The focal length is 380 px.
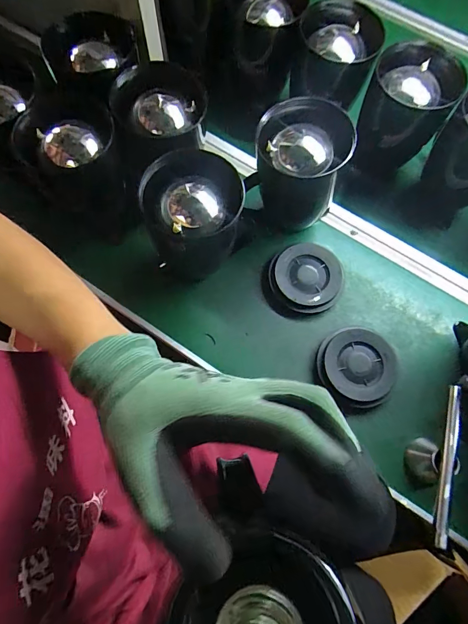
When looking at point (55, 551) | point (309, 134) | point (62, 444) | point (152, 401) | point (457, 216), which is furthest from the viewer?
point (457, 216)

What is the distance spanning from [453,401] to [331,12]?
24.05 inches

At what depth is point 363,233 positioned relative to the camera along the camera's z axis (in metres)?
0.669

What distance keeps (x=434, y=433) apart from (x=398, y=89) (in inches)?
20.38

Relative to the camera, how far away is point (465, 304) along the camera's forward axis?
0.625m

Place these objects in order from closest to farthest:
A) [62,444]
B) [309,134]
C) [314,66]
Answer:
[62,444] < [309,134] < [314,66]

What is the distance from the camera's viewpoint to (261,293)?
616 mm

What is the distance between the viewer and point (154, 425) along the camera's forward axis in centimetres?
19.4

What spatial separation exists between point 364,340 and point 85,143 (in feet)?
1.619

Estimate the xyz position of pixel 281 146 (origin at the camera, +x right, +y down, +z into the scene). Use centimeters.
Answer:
(6.7, -23.4, 53.3)

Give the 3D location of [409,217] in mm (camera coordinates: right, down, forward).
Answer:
(327, -176, 704)

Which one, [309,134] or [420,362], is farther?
[420,362]

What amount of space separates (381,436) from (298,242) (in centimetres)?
33.4

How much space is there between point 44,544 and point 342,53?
0.724 m

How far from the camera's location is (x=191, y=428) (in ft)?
0.637

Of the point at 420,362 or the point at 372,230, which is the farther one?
the point at 372,230

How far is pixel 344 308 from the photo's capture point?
2.030 ft

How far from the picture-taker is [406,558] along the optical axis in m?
0.541

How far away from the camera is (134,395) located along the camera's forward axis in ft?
0.691

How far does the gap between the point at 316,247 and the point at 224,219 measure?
0.201 m

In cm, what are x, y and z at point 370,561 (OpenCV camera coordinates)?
(20.8, 37.8, 57.1)

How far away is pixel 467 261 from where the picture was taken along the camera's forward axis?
0.683 m

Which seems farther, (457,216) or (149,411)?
(457,216)
